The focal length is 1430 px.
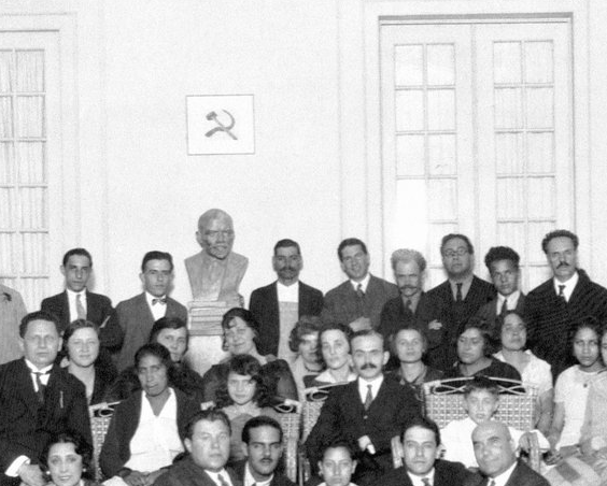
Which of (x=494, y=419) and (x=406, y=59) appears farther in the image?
(x=406, y=59)

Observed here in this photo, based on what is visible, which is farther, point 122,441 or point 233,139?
point 233,139

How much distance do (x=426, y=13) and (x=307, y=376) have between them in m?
2.42

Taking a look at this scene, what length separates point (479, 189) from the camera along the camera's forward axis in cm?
793

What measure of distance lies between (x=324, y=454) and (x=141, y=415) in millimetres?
974

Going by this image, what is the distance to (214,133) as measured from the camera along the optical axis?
7.92 m

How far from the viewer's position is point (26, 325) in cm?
613

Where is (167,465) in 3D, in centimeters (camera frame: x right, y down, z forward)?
(-56, 92, 590)

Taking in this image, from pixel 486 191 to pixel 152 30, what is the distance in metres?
2.04

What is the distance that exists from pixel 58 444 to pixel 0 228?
2.73 meters

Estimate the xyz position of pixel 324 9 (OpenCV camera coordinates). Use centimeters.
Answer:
(12, -127, 791)

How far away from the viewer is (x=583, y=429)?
5.92m

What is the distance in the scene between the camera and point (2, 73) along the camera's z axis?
8.03m

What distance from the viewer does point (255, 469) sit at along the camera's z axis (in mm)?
5557

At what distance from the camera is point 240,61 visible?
312 inches

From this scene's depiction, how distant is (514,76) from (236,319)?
8.16 ft

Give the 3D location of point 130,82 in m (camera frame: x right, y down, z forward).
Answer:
(-0.94, -0.88, 7.95)

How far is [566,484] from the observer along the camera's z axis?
18.6 ft

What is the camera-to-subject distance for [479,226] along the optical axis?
7916mm

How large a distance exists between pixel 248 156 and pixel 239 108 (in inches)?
10.5
